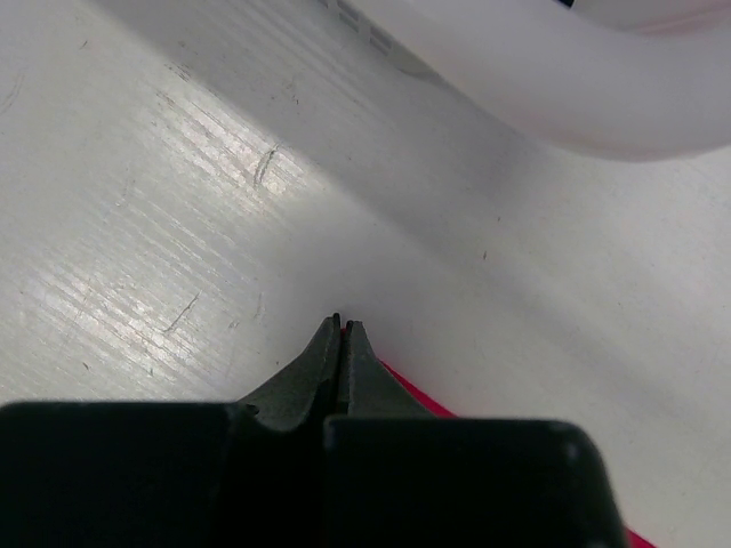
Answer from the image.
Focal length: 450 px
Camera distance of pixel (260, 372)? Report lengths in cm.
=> The depth is 15.2 cm.
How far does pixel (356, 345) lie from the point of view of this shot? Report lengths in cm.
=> Close to 11.7 cm.
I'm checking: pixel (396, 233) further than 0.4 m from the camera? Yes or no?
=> No
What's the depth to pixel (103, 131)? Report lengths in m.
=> I'd estimate 0.137 m.
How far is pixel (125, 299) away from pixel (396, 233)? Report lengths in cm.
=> roughly 9.2 cm
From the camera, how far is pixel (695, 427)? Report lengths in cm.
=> Roughly 18.0 cm.
